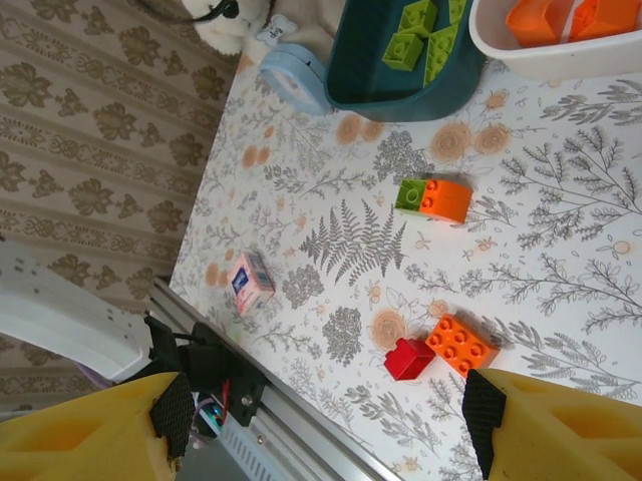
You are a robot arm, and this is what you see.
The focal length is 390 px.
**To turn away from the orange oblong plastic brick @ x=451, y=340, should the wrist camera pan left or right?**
left

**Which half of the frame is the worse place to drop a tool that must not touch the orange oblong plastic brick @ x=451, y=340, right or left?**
right

